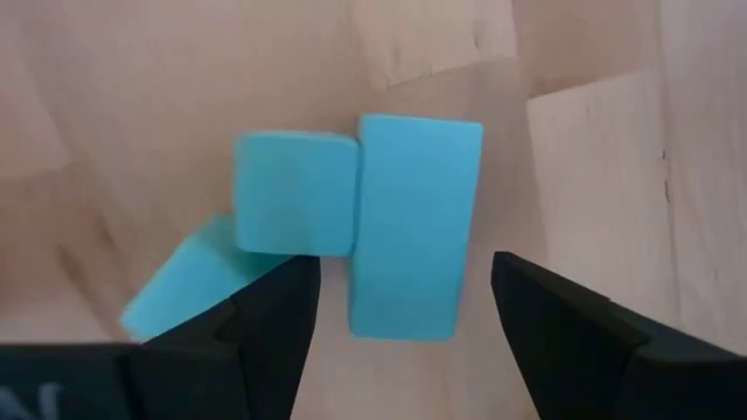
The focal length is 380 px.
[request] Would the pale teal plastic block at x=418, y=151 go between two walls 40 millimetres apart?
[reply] Yes.
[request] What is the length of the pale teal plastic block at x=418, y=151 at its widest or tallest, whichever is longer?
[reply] It's about 56 millimetres long.
